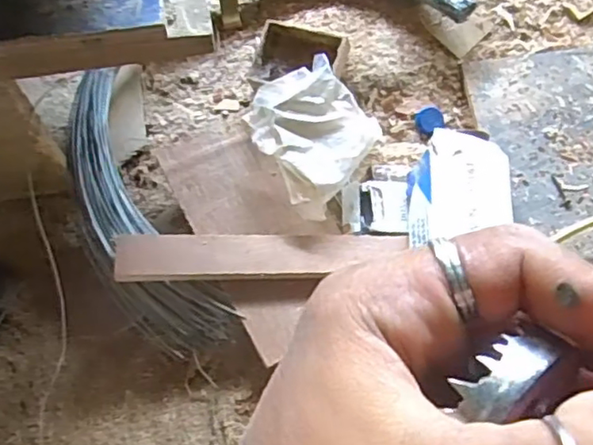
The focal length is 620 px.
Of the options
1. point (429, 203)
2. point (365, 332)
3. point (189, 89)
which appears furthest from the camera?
point (189, 89)

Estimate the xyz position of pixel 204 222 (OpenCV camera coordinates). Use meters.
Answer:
(-0.091, -0.001, 0.621)

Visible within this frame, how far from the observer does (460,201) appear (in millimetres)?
583

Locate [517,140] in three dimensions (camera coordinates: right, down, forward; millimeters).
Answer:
(248, -92, 674)

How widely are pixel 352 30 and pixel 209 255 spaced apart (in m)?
0.329

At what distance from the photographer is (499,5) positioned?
751 mm

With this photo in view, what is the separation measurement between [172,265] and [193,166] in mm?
113

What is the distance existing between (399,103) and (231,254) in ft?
0.913

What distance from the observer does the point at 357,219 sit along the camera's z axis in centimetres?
62.9

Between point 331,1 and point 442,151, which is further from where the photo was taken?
point 331,1

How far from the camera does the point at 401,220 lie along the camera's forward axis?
24.90 inches

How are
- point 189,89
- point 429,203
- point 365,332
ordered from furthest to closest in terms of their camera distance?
1. point 189,89
2. point 429,203
3. point 365,332

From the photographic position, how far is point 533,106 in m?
0.693

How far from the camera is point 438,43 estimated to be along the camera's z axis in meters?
0.737

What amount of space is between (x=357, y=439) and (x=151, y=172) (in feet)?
2.012

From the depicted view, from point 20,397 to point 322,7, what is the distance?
1.767 ft

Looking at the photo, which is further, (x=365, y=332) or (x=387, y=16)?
(x=387, y=16)

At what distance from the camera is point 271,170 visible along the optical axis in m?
0.663

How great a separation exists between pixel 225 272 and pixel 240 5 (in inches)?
14.41

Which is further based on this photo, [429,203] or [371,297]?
[429,203]

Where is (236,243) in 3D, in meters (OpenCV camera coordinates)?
(-0.057, 0.019, 0.605)

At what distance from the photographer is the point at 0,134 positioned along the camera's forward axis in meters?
0.552

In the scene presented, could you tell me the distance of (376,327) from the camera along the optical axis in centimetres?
12.9
